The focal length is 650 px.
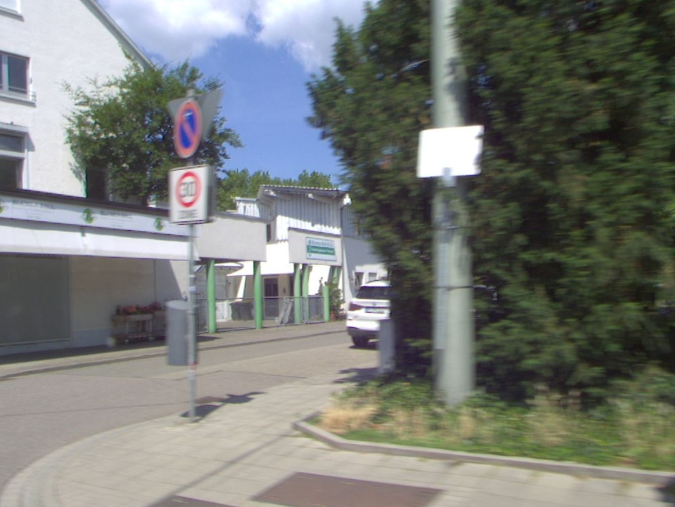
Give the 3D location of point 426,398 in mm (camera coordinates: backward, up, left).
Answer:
(-6708, -1457, -924)

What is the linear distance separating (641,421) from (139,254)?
13.4 m

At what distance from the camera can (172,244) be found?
17563 mm

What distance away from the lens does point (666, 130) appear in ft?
22.8

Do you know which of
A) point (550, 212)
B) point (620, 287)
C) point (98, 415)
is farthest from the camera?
point (98, 415)

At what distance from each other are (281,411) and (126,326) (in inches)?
459

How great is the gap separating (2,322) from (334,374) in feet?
30.0

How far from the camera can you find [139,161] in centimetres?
2285

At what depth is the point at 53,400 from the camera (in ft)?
29.2

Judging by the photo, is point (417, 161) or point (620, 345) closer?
point (620, 345)

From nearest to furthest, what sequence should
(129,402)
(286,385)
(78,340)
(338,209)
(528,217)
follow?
(528,217) < (129,402) < (286,385) < (78,340) < (338,209)

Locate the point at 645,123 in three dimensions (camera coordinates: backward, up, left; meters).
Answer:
(-5.67, 1.04, -2.59)

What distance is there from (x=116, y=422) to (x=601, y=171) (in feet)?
19.3

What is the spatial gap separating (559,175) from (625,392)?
77.7 inches

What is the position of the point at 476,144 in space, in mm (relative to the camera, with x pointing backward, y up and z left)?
(-6105, 952, -1270)

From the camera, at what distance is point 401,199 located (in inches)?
266

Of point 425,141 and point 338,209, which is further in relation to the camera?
point 338,209

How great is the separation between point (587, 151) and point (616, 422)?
8.47 ft

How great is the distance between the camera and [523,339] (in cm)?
632

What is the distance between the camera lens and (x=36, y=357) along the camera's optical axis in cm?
1465

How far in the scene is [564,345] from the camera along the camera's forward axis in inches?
215

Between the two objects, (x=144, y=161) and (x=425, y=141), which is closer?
(x=425, y=141)

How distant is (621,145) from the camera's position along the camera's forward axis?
6.78m
